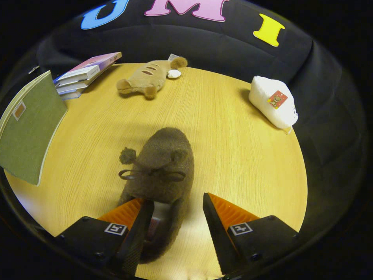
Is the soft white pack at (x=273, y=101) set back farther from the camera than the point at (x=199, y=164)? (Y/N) Y
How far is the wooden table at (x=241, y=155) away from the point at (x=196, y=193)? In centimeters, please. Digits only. 13.3
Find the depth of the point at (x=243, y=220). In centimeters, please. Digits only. 7.8
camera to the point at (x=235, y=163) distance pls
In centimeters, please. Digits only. 24.2
